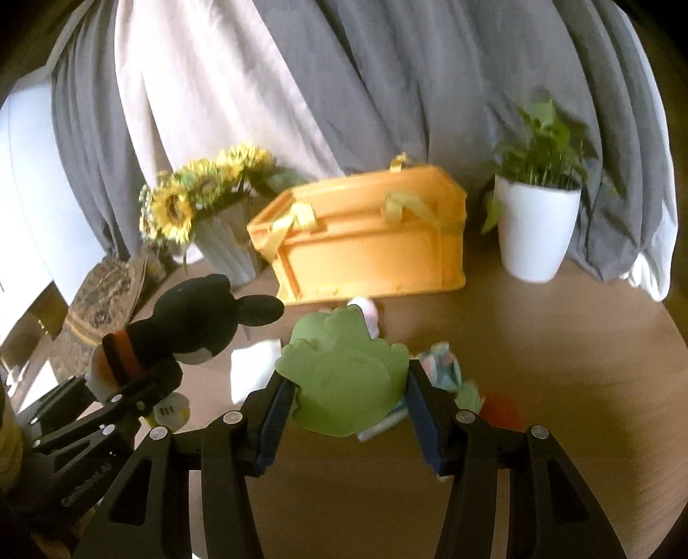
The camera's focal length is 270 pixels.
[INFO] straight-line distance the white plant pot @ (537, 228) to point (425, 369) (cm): 24.6
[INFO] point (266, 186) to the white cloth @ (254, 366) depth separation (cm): 15.6
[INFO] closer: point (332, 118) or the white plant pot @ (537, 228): white plant pot @ (537, 228)
